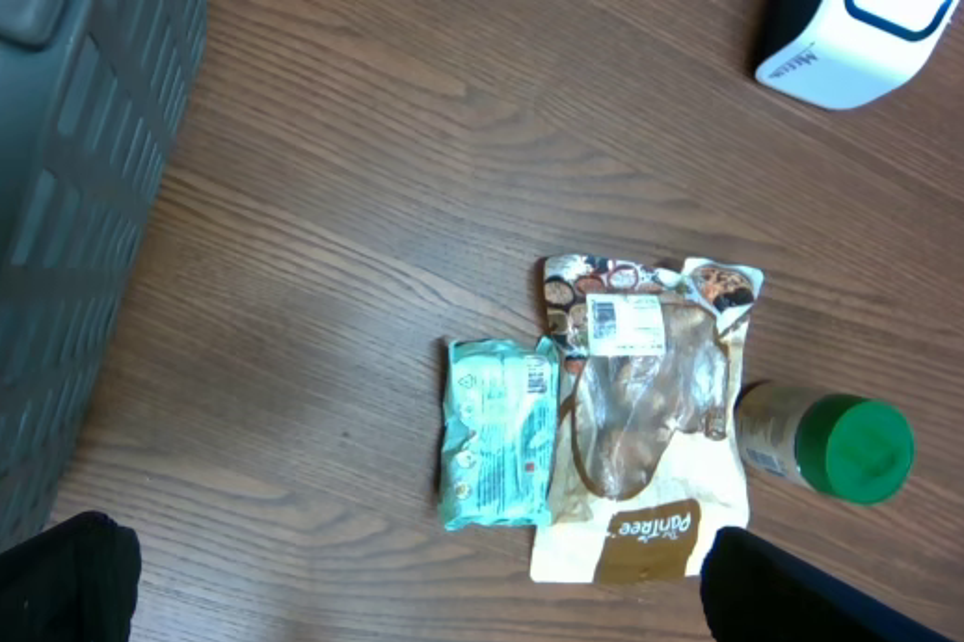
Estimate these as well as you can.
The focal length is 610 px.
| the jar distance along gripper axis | 22.8 centimetres |
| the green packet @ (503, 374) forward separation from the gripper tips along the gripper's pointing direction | 26.2 centimetres |
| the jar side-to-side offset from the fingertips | 25.0 centimetres right |
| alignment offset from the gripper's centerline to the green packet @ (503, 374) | 5.4 centimetres right and 11.7 centimetres down |
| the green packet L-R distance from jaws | 5.4 centimetres right |
